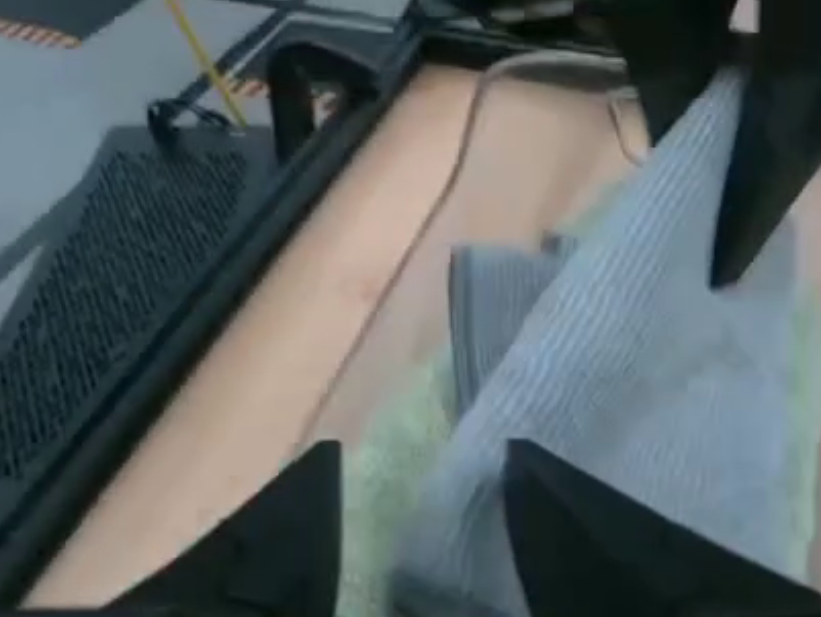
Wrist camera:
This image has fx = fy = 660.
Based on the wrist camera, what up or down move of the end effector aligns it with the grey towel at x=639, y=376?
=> 0.2 inches up
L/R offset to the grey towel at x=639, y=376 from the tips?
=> 1.9 inches to the right
